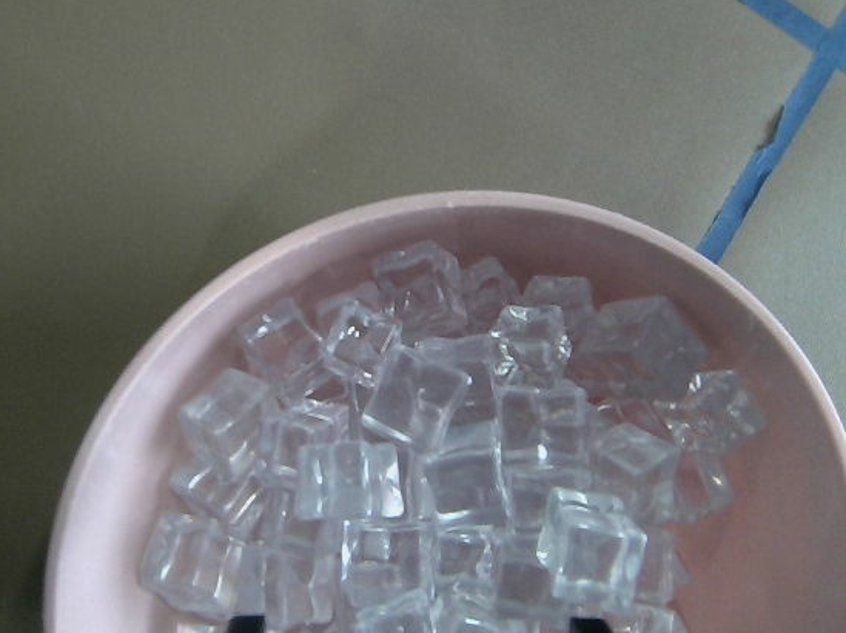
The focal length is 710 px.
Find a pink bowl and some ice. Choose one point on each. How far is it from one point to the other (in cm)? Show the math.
Pink bowl: pixel (765, 559), depth ~ 20.5 cm
Ice: pixel (347, 479), depth ~ 19.8 cm
Gap across the image ~ 12.3 cm
Depth gap = 20.5 - 19.8 = 0.7 cm
Straight-line distance = sqrt(gap across the image**2 + depth gap**2) = sqrt(12.3**2 + 0.7**2) = 12.3 cm
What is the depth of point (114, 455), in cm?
17.6
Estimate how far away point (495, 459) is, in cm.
20.2
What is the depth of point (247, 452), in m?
0.21
